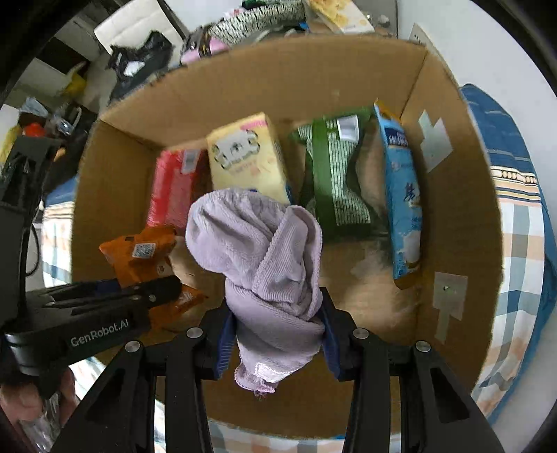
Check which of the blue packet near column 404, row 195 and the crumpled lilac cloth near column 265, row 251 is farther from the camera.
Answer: the blue packet
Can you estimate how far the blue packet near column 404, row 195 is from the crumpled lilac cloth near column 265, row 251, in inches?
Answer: 4.9 inches
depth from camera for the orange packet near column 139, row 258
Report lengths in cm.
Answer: 14.1 centimetres
